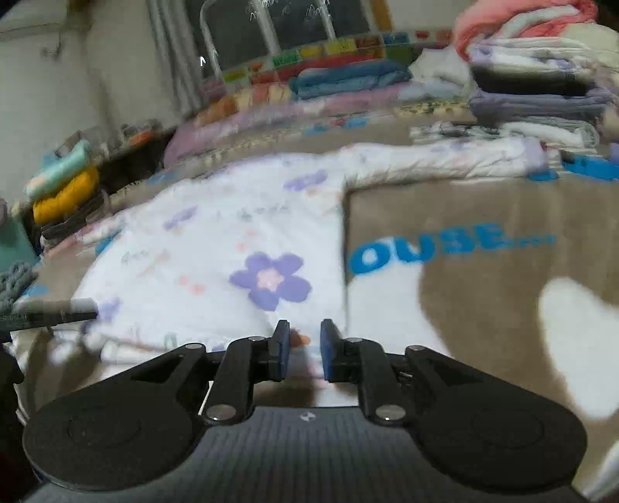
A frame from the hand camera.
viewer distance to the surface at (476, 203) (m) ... 0.200
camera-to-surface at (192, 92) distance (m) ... 1.557
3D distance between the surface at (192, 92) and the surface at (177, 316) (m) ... 1.923
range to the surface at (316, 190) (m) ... 0.271
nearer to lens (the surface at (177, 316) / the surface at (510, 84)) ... surface at (177, 316)
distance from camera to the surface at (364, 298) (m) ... 0.155
